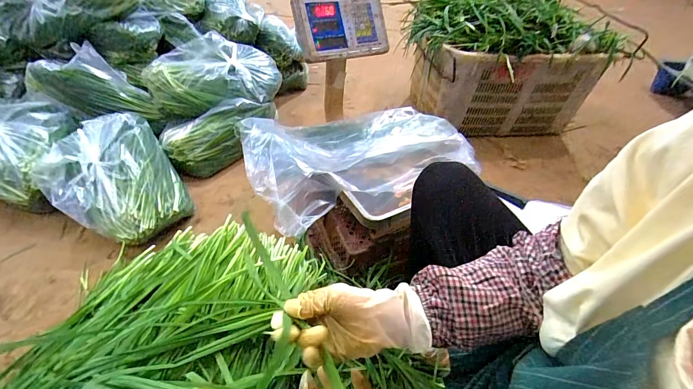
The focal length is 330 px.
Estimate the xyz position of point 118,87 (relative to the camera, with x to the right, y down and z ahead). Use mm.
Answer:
(-783, -366, 1117)

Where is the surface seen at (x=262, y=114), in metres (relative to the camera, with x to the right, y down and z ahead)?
(-0.324, -0.308, 1.256)

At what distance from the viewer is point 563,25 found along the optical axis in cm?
116.9

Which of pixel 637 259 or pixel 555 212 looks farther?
pixel 555 212

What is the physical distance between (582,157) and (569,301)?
4.470ft

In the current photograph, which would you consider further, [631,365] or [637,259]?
[637,259]

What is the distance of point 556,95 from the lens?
125.6 cm

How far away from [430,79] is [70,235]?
1312 millimetres

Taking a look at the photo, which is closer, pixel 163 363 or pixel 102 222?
pixel 163 363

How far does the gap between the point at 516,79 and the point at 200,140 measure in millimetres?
1118

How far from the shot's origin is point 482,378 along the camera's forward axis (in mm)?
390

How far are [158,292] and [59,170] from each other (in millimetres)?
591

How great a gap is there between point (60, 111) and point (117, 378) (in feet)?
3.400

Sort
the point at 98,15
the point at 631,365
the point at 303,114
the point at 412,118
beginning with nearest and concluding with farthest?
the point at 631,365
the point at 412,118
the point at 98,15
the point at 303,114

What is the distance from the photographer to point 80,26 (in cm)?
107.6

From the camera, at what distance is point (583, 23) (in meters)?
1.202

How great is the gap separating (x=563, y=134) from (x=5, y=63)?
223.4cm

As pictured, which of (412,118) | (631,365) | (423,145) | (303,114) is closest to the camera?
(631,365)

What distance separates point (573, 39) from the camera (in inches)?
45.97

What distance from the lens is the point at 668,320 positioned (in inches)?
7.66

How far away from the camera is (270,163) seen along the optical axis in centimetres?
60.7

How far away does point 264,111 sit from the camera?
125.0 centimetres

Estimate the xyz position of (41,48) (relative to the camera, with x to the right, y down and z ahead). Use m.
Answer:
(-1.100, -0.526, 1.173)
